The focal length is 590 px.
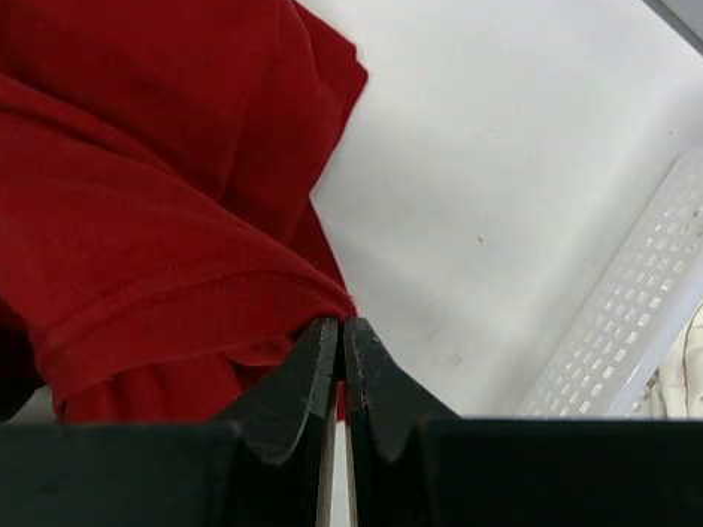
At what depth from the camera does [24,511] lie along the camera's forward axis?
0.102 feet

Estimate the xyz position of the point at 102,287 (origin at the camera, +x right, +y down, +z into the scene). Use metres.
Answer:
(-0.083, 0.008, 0.195)

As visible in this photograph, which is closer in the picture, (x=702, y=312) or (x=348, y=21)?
(x=348, y=21)

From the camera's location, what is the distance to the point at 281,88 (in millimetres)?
290

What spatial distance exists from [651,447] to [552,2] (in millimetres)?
345

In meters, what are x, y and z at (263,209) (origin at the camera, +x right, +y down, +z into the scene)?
(-0.046, -0.028, 0.304)

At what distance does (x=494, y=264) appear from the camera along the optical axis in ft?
1.17

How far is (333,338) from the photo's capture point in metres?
0.12

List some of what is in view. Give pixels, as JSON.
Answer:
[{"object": "dark red shirt", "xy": [93, 156]}]

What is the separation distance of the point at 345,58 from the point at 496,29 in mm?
88

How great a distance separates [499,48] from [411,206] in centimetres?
10.0

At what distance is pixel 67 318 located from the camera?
195 millimetres

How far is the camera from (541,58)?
33.2 cm

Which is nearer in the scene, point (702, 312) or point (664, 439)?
point (664, 439)

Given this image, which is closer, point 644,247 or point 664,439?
point 664,439

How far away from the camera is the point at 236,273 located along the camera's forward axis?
0.19 meters

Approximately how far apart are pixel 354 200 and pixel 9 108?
0.17 m

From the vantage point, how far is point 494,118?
334 millimetres
